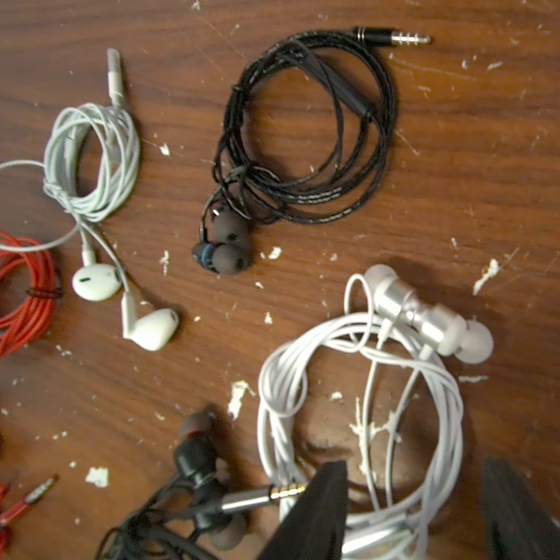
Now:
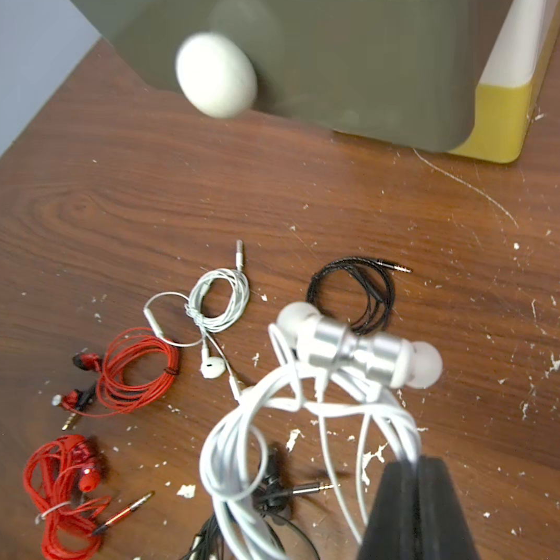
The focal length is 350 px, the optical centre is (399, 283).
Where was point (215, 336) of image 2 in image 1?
[101, 229]
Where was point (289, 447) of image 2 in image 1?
[232, 411]
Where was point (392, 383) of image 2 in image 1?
moved
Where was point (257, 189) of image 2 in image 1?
out of view
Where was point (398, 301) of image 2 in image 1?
[407, 114]
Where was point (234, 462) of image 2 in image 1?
moved
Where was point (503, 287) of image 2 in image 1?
out of view
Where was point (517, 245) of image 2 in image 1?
out of view
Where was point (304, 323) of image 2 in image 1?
moved
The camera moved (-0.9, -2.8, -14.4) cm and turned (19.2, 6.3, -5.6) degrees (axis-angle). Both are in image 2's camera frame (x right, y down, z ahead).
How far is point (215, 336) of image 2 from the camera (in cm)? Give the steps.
Match in image 1: (101, 229)
Lens distortion: small
Without the rotation = (101, 229) rotated by (-19.2, -6.3, 5.6) degrees = (33, 314)
Parallax in x = 33 - 215 = -182 px
Pixels from centre = 33 - 399 = -366 px
Depth = (focal length * move right - pixels from centre * move ahead) / parallax = (350 * (-0.9) - (-366) * (-14.4)) / (-182) = (-315 - 5270.4) / (-182) = -5585.4 / (-182) = 30.7 cm
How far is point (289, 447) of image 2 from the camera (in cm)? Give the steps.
Match in image 1: (232, 411)
Lens distortion: small, but non-square pixels can throw off triangulation
Estimated depth ≈ 25.6 cm
